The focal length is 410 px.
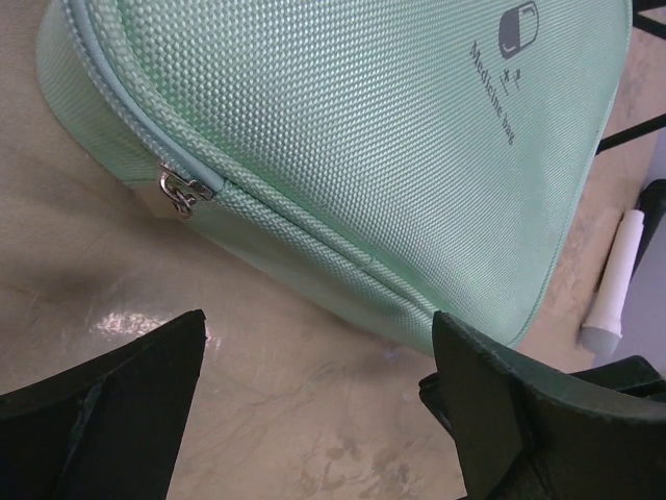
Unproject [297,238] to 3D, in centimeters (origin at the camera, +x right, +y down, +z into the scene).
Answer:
(-1.3, -0.5, 12.0)

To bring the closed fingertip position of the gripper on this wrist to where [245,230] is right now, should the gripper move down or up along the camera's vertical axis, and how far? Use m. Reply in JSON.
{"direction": "up", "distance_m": 0.031}

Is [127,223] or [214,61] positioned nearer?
[214,61]

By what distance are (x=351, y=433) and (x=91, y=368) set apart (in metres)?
0.227

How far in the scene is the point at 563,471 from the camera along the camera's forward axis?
6.3 centimetres

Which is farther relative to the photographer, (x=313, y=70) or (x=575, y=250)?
(x=575, y=250)

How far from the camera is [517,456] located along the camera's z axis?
7.8 centimetres

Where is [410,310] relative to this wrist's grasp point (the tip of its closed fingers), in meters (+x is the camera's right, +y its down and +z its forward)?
(0.035, -0.002, 0.008)

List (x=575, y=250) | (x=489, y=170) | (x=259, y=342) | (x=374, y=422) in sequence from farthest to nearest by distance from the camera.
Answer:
(x=575, y=250)
(x=374, y=422)
(x=259, y=342)
(x=489, y=170)

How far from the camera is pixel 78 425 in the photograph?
7.4cm

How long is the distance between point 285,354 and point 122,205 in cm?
11.8

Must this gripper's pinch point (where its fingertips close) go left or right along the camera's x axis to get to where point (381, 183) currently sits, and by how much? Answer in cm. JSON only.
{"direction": "right", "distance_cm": 2.1}

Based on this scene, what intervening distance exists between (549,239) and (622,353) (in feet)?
1.958

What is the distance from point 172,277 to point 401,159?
115 mm

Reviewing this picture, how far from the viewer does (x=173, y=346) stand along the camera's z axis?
11.7cm

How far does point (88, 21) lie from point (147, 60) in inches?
0.47

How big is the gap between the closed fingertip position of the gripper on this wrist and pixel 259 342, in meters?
0.082

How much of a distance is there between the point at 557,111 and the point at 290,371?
200 millimetres

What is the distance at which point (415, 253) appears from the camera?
0.464 ft

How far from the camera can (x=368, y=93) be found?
0.116 meters

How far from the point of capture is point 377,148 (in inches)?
4.76

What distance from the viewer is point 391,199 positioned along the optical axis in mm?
128

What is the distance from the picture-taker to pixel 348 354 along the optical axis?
0.267 m

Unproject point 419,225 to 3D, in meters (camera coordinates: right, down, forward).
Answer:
(0.027, -0.010, 0.139)

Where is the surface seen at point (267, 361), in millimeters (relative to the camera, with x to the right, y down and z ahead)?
(-40, 60, 225)

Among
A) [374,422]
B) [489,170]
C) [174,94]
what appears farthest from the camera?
[374,422]
